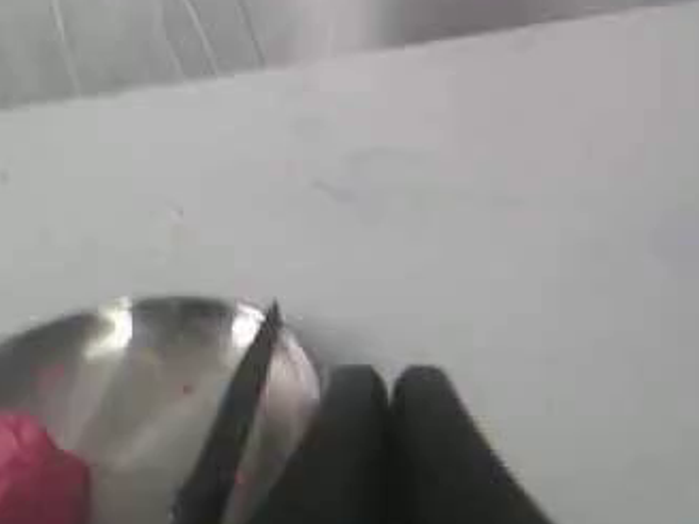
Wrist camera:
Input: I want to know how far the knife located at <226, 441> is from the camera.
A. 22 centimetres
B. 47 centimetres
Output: B. 47 centimetres
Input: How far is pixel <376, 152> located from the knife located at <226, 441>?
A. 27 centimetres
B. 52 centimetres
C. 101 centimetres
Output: A. 27 centimetres
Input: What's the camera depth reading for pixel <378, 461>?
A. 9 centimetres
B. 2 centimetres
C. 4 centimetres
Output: A. 9 centimetres
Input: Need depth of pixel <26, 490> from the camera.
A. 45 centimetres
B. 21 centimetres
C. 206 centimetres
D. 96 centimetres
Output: A. 45 centimetres
